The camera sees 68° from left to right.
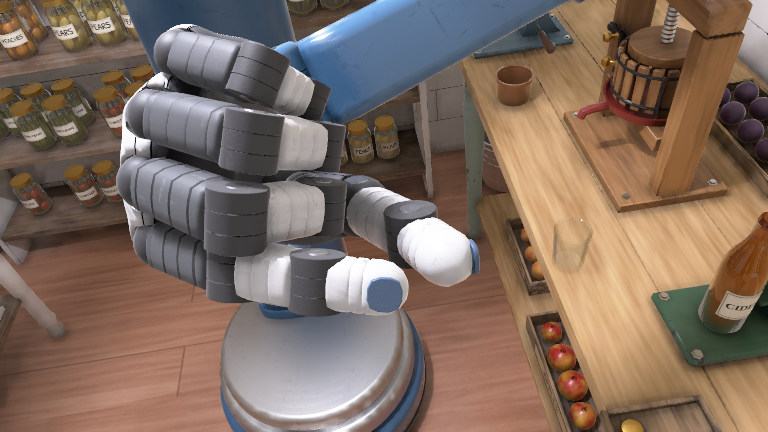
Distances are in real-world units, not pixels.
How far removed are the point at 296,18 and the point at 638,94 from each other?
115.1 centimetres

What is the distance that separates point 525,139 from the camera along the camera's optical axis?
1222 mm

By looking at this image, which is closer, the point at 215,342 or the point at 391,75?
the point at 391,75

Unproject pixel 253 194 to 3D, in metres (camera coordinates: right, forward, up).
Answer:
(-0.045, 0.197, 0.007)

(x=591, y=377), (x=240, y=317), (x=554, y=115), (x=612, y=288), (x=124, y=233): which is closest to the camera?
(x=591, y=377)

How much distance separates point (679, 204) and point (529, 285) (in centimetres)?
70.5

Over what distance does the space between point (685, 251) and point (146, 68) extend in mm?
1829

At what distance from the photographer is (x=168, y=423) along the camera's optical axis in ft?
5.873

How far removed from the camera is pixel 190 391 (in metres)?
1.861

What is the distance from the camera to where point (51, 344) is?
2058 mm

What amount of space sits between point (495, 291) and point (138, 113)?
1.857 m

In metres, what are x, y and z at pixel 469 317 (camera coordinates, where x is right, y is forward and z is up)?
(0.290, 1.938, -0.344)

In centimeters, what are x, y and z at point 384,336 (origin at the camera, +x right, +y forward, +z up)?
(0.1, 157.4, -33.2)

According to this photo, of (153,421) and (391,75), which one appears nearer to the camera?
(391,75)

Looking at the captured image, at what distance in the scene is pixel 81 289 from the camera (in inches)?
87.76

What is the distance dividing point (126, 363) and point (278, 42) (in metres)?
1.403

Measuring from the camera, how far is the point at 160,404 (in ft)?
6.036

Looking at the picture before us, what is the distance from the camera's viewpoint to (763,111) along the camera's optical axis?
113.9 cm

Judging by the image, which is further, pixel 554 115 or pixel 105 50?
pixel 105 50

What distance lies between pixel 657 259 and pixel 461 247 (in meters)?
0.859

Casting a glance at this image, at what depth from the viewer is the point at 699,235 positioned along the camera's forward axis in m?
0.988

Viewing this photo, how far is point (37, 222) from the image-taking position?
2294mm

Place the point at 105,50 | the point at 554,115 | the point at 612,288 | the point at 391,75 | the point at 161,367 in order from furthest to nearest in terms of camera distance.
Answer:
the point at 161,367 > the point at 105,50 > the point at 554,115 > the point at 612,288 > the point at 391,75
